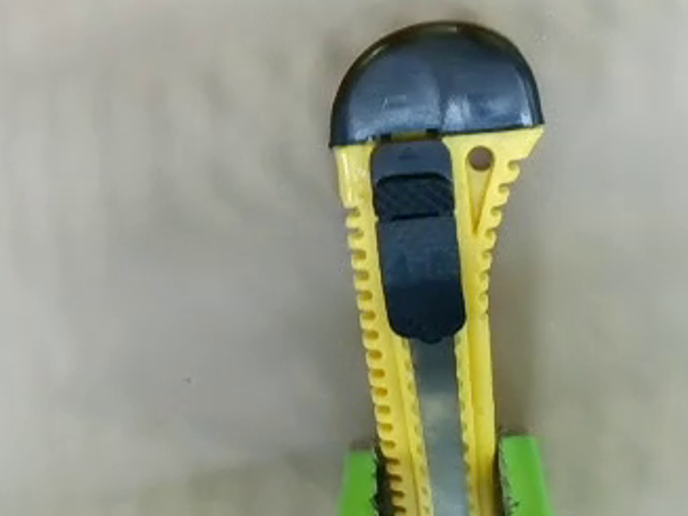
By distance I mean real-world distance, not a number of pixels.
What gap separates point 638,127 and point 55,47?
4.52 inches

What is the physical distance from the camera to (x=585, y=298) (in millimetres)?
144

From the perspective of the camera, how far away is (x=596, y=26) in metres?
0.13

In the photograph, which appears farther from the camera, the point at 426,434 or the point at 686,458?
the point at 686,458

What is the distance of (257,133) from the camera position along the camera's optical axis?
14.3 cm

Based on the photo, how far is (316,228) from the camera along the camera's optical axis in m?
0.15

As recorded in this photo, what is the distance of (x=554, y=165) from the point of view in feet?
0.45

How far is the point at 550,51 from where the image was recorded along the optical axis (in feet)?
0.43

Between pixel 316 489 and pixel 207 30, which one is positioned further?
pixel 316 489

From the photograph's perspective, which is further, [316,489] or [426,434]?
[316,489]

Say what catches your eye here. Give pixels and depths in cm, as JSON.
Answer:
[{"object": "yellow-and-black box cutter", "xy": [428, 354], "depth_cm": 12.7}]

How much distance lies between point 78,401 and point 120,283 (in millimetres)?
32

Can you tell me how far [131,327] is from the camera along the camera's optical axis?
15.7 cm

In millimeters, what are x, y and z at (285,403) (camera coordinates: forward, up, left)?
(158, -30, 13)

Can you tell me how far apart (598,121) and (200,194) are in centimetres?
7.7

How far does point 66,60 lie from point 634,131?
0.11 meters

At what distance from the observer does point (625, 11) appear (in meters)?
0.13

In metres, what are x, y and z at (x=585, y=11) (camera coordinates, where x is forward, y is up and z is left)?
(0.129, 0.045, -0.044)
